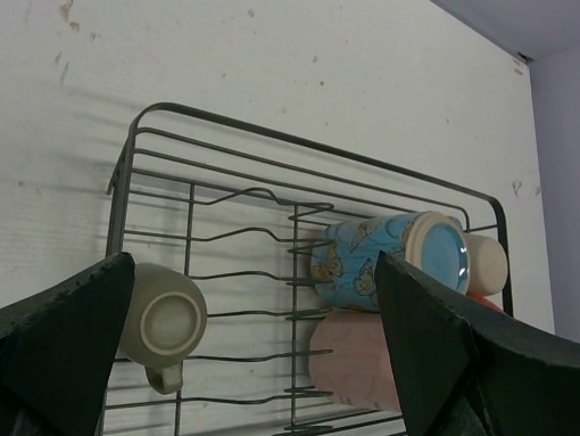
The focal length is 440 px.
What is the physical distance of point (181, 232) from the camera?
37.3cm

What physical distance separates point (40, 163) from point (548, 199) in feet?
2.829

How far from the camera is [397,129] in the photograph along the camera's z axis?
1.897 feet

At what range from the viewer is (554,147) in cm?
85.7

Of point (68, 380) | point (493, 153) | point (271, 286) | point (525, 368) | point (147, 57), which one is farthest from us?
point (493, 153)

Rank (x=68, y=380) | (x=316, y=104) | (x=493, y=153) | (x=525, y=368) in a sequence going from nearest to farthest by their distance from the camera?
(x=525, y=368), (x=68, y=380), (x=316, y=104), (x=493, y=153)

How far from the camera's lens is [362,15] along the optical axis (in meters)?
0.565

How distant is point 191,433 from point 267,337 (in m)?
0.103

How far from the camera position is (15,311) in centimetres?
9.1

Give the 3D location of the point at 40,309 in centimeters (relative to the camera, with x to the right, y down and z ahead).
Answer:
(-5.2, 1.9, 9.1)

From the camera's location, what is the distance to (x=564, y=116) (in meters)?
0.851

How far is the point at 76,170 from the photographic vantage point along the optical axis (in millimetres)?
327

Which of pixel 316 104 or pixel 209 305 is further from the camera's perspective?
pixel 316 104

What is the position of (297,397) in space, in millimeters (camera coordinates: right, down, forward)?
(7, 169, 421)

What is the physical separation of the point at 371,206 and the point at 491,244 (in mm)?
142

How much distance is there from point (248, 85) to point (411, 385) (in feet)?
1.217

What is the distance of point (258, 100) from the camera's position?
444 millimetres

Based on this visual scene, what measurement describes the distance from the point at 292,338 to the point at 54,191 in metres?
0.248

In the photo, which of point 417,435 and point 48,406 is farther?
point 417,435

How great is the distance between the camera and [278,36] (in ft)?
1.544

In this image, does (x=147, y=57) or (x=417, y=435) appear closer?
(x=417, y=435)

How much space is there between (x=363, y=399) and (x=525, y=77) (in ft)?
2.457

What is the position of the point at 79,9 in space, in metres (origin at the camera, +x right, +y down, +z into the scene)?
(-0.169, -0.167, 0.342)
